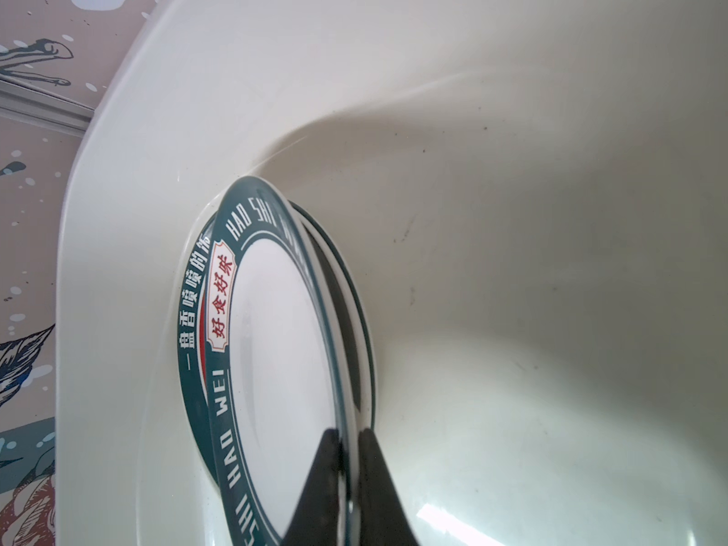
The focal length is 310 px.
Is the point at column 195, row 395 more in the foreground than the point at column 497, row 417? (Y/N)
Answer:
N.
